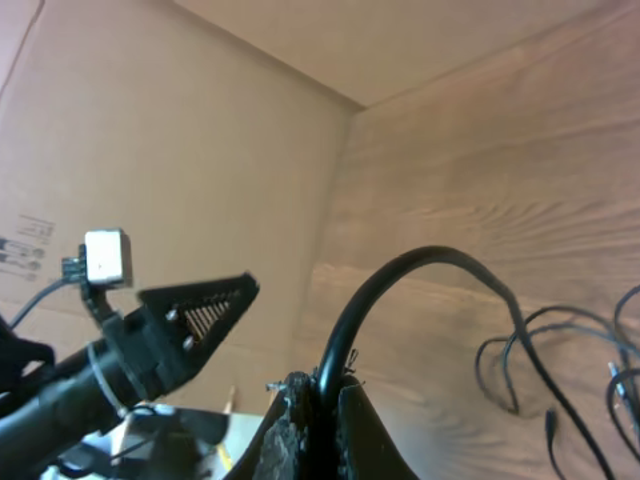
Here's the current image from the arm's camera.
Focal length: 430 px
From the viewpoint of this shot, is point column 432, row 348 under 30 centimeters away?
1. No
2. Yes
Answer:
1
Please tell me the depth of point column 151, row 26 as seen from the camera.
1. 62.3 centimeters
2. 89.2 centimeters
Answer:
2
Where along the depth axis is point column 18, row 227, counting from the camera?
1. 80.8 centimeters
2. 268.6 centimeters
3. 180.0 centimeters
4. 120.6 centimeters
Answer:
1
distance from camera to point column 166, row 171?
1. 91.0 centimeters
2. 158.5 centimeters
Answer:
1
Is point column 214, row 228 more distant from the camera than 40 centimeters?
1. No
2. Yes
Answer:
2
